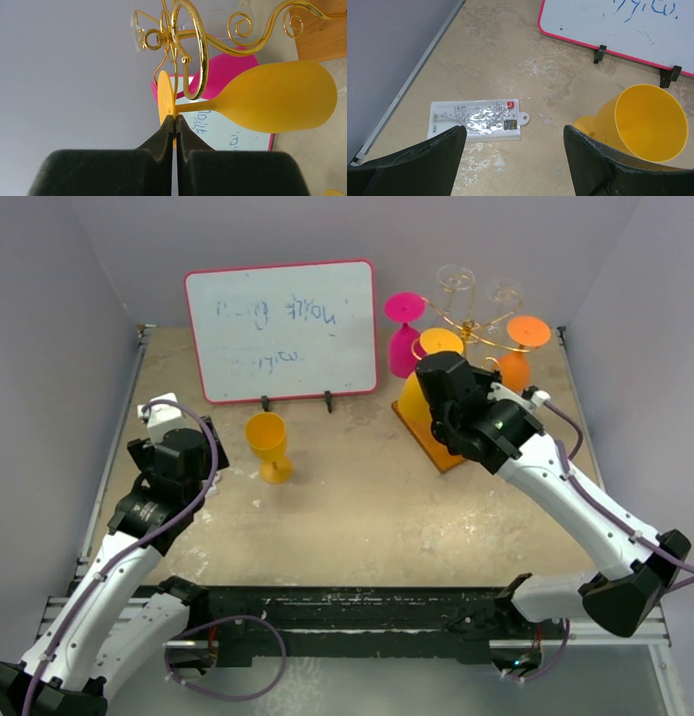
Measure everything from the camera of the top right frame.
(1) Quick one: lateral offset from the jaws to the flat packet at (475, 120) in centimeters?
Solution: Left: 8.3 centimeters
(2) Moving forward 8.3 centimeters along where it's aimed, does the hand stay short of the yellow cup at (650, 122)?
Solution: No
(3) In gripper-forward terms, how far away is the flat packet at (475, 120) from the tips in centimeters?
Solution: 11.8 centimeters
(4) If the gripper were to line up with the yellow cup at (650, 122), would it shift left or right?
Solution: Right
